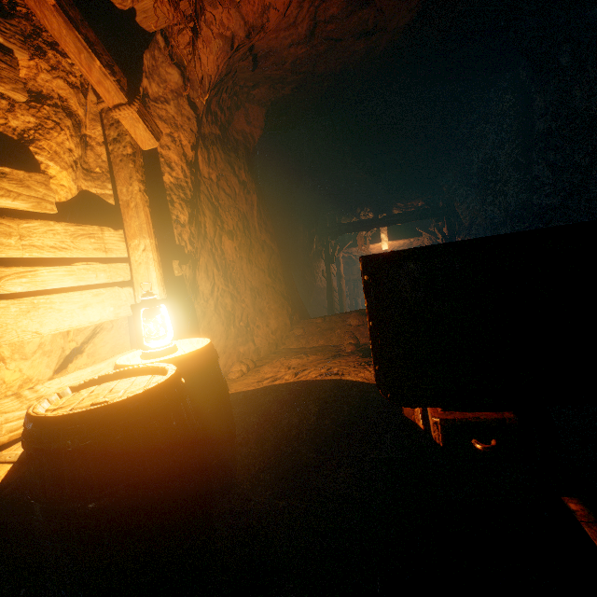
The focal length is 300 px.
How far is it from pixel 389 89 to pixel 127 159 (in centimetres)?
524

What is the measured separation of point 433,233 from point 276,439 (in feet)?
37.2

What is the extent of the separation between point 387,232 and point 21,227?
11492 millimetres

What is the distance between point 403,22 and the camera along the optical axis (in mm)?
3971

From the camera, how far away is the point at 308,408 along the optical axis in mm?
3021

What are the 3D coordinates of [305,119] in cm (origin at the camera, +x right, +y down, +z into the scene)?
(15, -374, 626)

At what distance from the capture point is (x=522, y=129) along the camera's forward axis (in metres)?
5.75

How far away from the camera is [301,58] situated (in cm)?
438

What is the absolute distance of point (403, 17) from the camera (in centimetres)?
388

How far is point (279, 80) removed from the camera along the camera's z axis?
16.0ft

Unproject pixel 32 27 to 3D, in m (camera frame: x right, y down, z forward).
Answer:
(-1.75, -1.78, 1.96)

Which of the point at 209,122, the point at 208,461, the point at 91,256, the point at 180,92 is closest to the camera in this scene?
the point at 208,461

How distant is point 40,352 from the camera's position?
229 cm

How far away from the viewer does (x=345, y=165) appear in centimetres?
829

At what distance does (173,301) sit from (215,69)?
9.15 feet

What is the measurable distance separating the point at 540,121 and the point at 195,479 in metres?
6.70

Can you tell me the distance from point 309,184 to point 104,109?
24.5 feet

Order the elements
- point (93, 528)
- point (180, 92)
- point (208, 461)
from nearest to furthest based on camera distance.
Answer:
point (93, 528) → point (208, 461) → point (180, 92)

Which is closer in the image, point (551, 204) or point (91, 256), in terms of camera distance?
point (91, 256)

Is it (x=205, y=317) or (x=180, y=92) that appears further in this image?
(x=205, y=317)

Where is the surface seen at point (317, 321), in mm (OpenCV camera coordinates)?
(378, 451, 5895)

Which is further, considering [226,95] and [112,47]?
[226,95]

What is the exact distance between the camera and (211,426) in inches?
73.7
